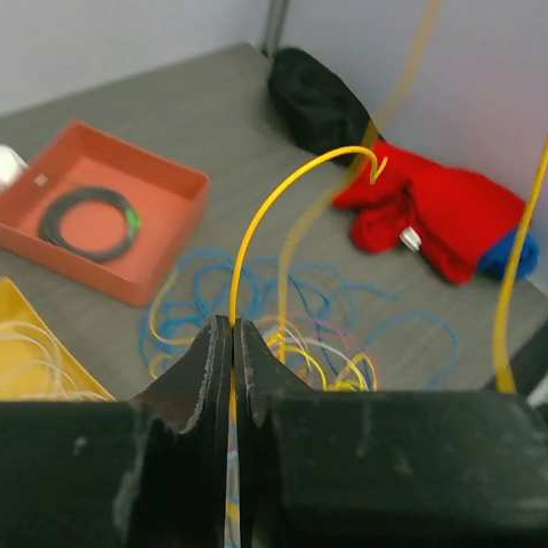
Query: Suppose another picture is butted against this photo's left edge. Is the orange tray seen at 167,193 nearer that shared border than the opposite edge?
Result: Yes.
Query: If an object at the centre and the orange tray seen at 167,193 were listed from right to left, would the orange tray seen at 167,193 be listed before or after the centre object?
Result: After.
